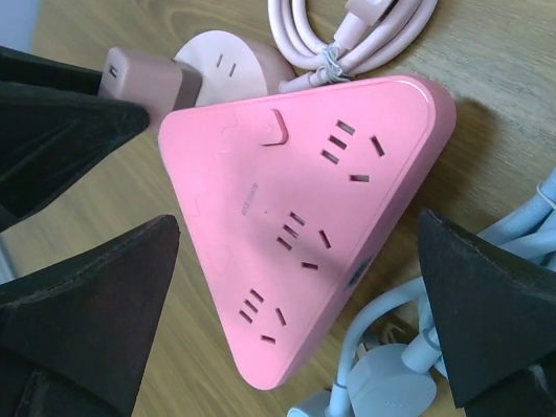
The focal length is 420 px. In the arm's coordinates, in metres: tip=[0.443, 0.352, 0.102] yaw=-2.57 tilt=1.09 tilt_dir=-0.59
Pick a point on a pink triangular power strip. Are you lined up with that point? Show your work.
Pink triangular power strip: at (295, 183)
Where the gripper would land if lowered vertically: (318, 220)
Error right in the picture ≈ -0.009 m
Error up in the picture ≈ 0.014 m
Picture right, in the arm's axes = (cos(yaw), sin(yaw)) = (cos(-2.57), sin(-2.57)) = (-0.841, -0.541)
Picture up, in the arm's axes = (-sin(yaw), cos(yaw)) = (0.541, -0.841)
Move = error right * picture right + error up * picture up = -0.009 * (-0.841, -0.541) + 0.014 * (0.541, -0.841) = (0.015, -0.007) m
New position = tip + move = (0.443, 0.352) + (0.015, -0.007) = (0.458, 0.345) m
Distance to move = sqrt(0.015^2 + (-0.007)^2) = 0.017 m
Lined up (within 0.02 m)? 0.017 < 0.02, so yes
